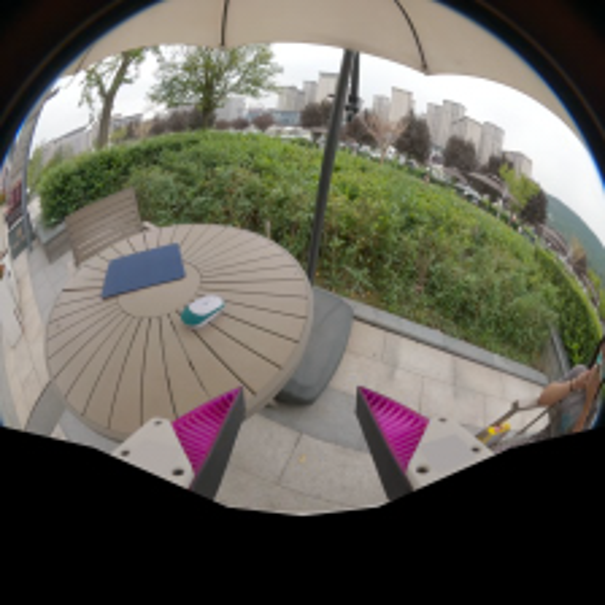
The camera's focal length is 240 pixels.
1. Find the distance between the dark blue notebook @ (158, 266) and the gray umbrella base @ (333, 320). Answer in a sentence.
The distance is about 1.083 meters.
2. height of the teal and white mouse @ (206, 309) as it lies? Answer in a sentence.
Its top is 0.032 meters up.
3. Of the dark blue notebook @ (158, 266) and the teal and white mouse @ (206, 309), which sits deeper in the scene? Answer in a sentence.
The dark blue notebook is the more distant one.
